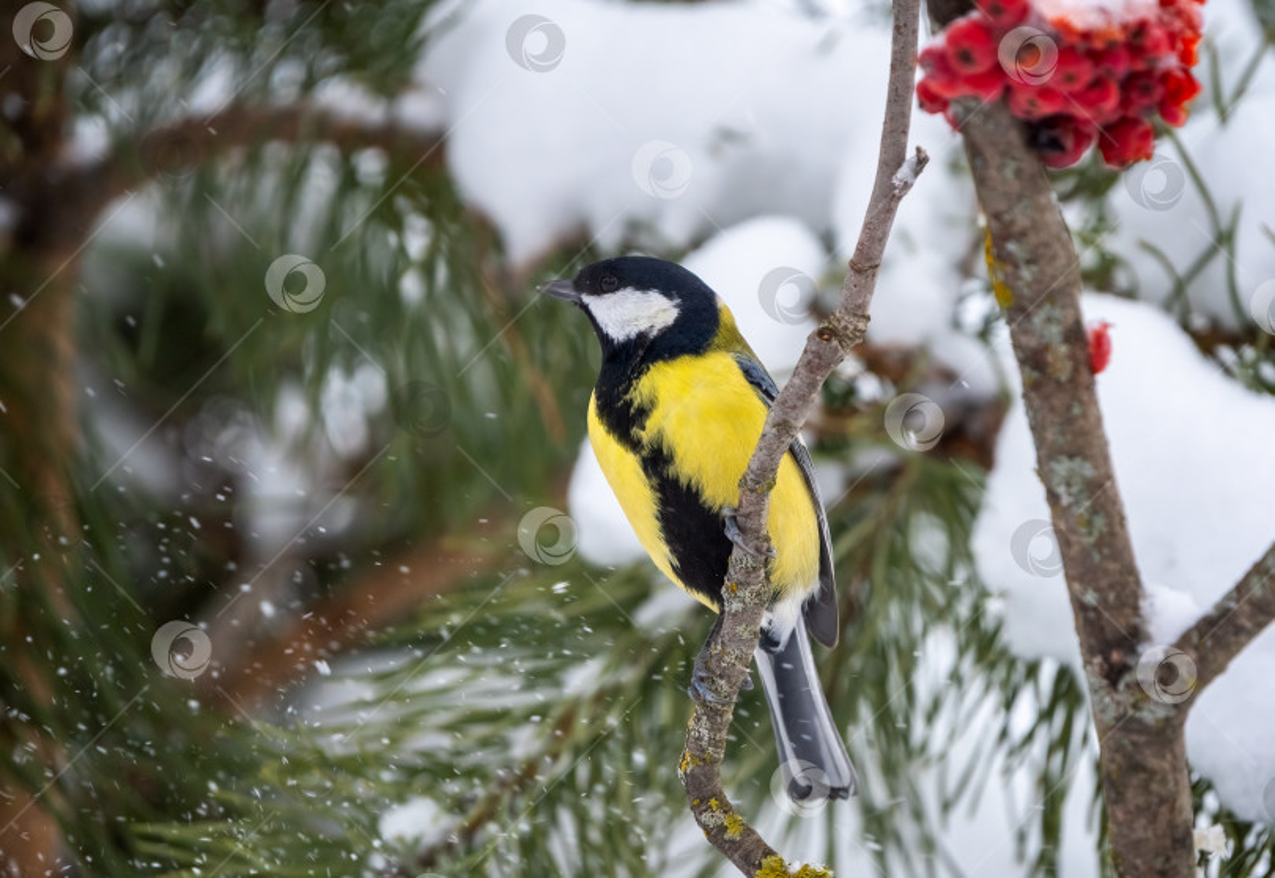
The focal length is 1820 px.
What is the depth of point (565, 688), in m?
0.453
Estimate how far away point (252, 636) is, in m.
0.559
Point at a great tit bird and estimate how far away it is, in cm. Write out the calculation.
Pixel: (696, 474)
Edge pixels: (616, 261), (847, 795)
Size in the image = √((847 − 616)² + (795 − 261)²) = 582 px
Actual size ≈ 12.8 cm
Distance = focal length × actual size ÷ size in the image = 1820 × 12.8 ÷ 582 = 40.0 cm
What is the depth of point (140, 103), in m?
0.485
